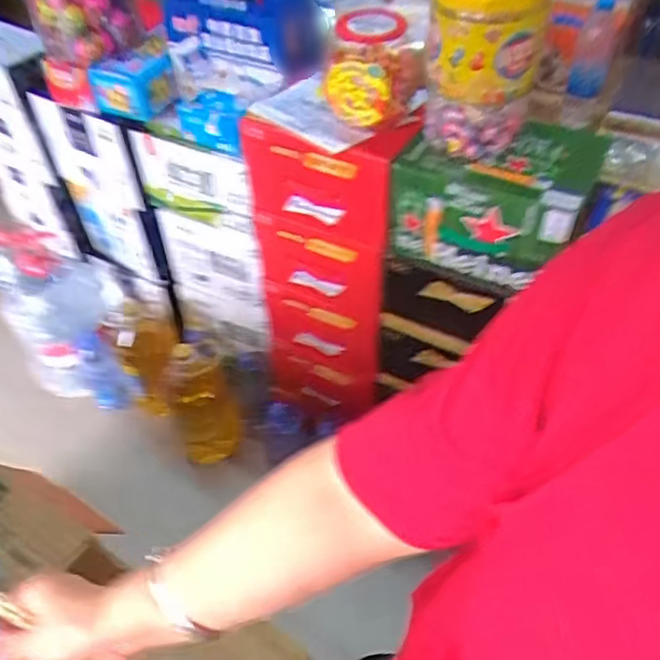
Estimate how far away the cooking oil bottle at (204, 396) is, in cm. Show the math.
Opposite edges: (180, 343), (221, 461)
Actual span ≈ 29.8 cm
Apparent span = √((221 − 180)² + (461 − 343)²) = 125 px
Focal length ≈ 610 px
Depth = focal length × actual span ÷ apparent span = 610 × 29.8 ÷ 125 = 145.4 cm
